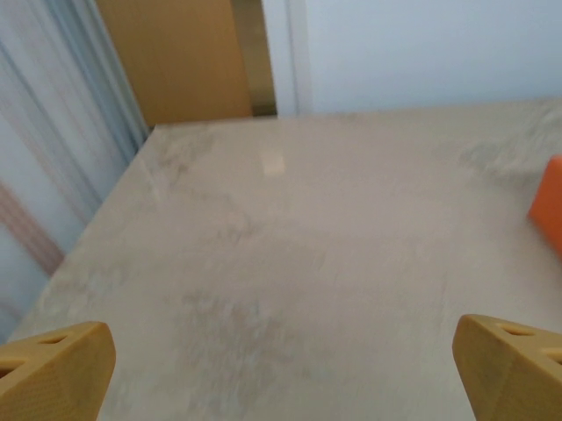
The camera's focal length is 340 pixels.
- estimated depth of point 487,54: 51.7 cm
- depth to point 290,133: 51.1 cm
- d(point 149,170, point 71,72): 15.8 cm
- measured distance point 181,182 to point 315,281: 23.8 cm
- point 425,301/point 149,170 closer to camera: Point 425,301
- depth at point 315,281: 31.0 cm
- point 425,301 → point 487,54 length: 43.9 cm
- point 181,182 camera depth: 45.4 cm
